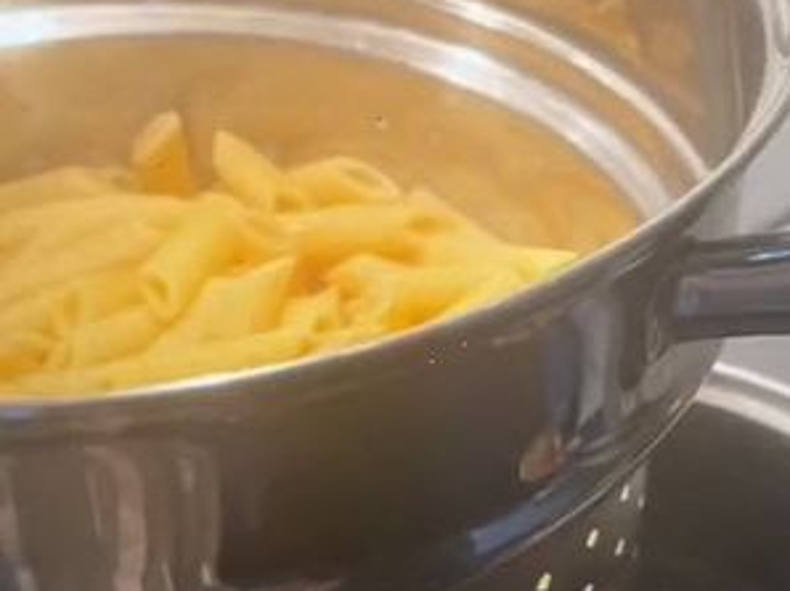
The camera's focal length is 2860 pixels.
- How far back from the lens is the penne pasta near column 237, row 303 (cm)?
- About 83.7 centimetres
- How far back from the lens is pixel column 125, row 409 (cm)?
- About 66.3 centimetres
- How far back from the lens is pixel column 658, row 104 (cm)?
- About 89.3 centimetres
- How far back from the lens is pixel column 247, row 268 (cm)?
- About 86.4 centimetres
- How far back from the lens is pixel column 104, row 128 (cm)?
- About 95.3 centimetres
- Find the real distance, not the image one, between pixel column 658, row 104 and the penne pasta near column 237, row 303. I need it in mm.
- About 151 millimetres
